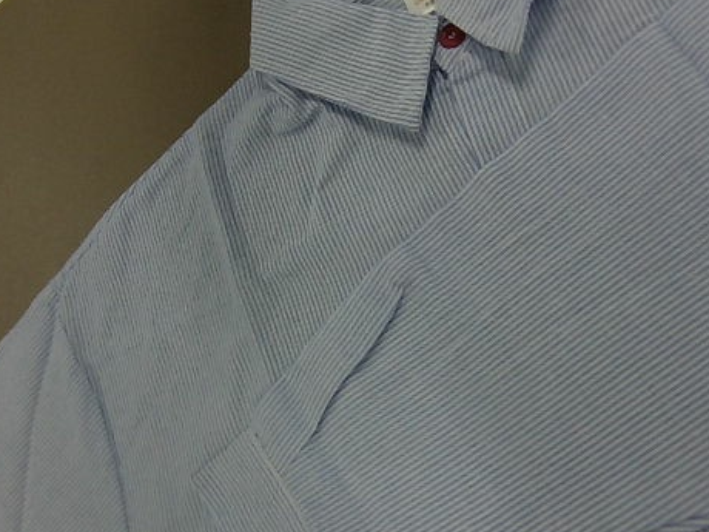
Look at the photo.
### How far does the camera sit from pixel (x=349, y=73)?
Estimated at 339 millimetres.

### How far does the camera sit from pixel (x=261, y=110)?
Estimated at 363 millimetres.

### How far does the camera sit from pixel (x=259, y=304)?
Estimated at 354 millimetres.

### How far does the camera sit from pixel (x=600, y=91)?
Estimated at 284 millimetres.

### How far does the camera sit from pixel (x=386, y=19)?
Estimated at 334 millimetres.

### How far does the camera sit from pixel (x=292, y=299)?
Estimated at 351 millimetres.

